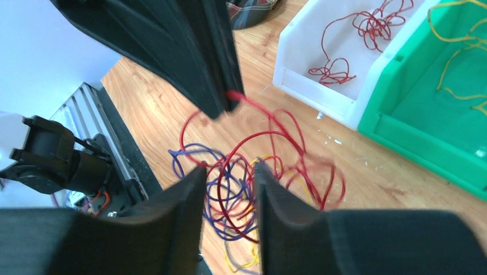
Current distance from fingertips to the plaid cloth at column 249, row 11? Round it. -> 35 cm
How close are the fingertips to the white bin at column 340, row 100, distance-wise? Round it. -> 16 cm
What is the remaining forward travel for the fingers to reach the green plastic bin at column 426, row 124? Round it. -> 9 cm
Would the gripper have to move left or right to meet the green plastic bin at column 426, row 124? -> Right
